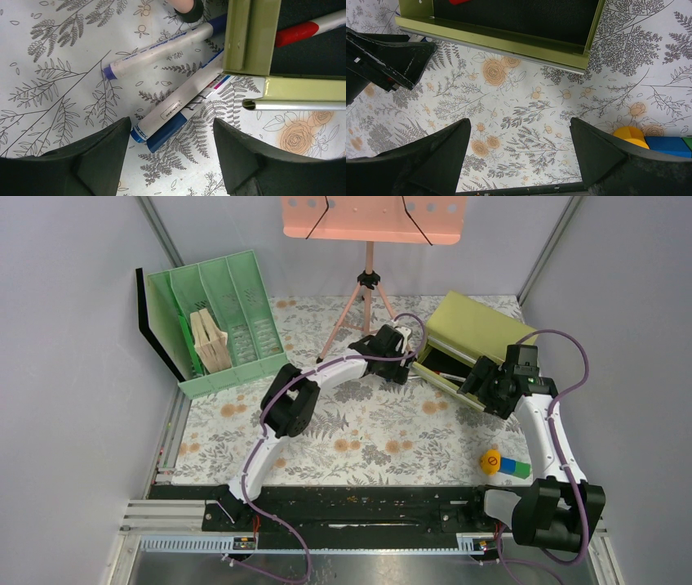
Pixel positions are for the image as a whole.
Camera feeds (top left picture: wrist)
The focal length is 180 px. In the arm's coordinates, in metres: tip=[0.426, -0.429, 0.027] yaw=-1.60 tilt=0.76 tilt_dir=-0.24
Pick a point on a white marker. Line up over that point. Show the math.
White marker: at (173, 108)
Going straight down, the gripper lands at: (170, 121)
Error right in the image ≈ 0.001 m
Error up in the image ≈ 0.012 m
Image right, in the arm's axes = (cos(yaw), sin(yaw)) = (cos(-1.60), sin(-1.60)) = (-0.029, -1.000)
Image up, in the arm's axes = (-sin(yaw), cos(yaw)) = (1.000, -0.029)
Move = error right * image right + error up * image up = 0.001 * (-0.029, -1.000) + 0.012 * (1.000, -0.029) = (0.012, -0.001) m
Goal = tip + move = (0.426, -0.429) + (0.012, -0.001) = (0.438, -0.430) m
Length of the move = sqrt(0.012^2 + (-0.001)^2) = 0.012 m
Lined up to begin with (within 0.02 m)? 0.012 < 0.02, so yes
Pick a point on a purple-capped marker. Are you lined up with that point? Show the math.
Purple-capped marker: at (163, 44)
Going straight down, the gripper lands at: (170, 121)
Error right in the image ≈ -0.007 m
Error up in the image ≈ 0.064 m
Image right, in the arm's axes = (cos(yaw), sin(yaw)) = (cos(-1.60), sin(-1.60)) = (-0.029, -1.000)
Image up, in the arm's axes = (-sin(yaw), cos(yaw)) = (1.000, -0.029)
Move = error right * image right + error up * image up = -0.007 * (-0.029, -1.000) + 0.064 * (1.000, -0.029) = (0.064, 0.005) m
Goal = tip + move = (0.426, -0.429) + (0.064, 0.005) = (0.490, -0.424) m
Length of the move = sqrt(0.064^2 + 0.005^2) = 0.064 m
Lined up (within 0.02 m)? 0.064 >= 0.02, so no
